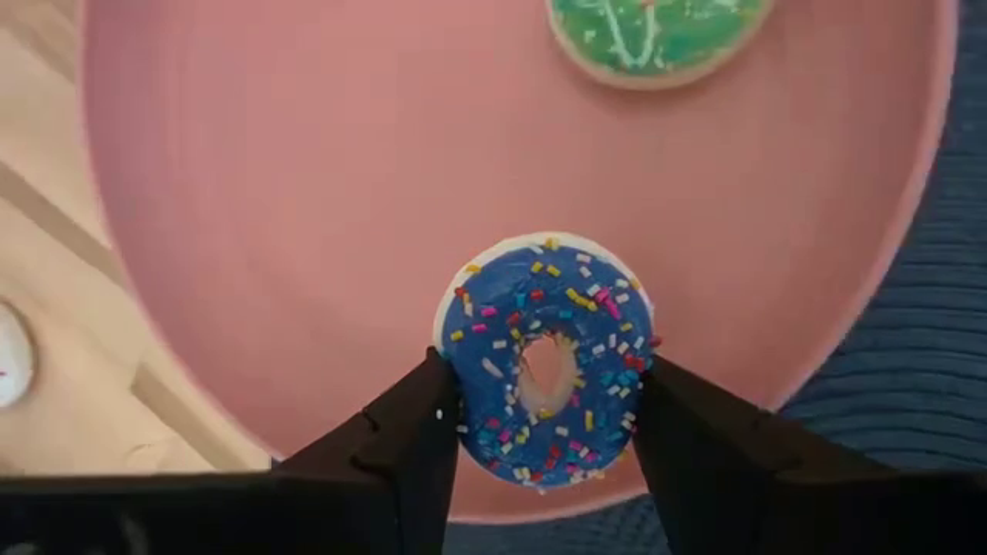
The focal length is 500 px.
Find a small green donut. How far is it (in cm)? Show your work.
Location: (645, 45)
Edge pixels: (560, 44), (744, 44)
Apparent size = 744 - 560 = 184 px
Actual size ≈ 3.8 cm
Distance from the camera = focal length * actual size / apparent size = 500 * 3.8 / 184 = 10.3 cm
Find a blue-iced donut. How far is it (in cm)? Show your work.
Location: (546, 285)
Edge pixels: (520, 238), (584, 479)
Apparent size = sqrt((584 - 520)^2 + (479 - 238)^2) = 249 px
Actual size ≈ 4.7 cm
Distance from the camera = focal length * actual size / apparent size = 500 * 4.7 / 249 = 9.4 cm
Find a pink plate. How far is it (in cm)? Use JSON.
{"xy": [336, 139], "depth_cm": 14.3}
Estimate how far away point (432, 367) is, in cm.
9.4
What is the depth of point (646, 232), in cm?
12.1
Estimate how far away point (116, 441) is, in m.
0.198
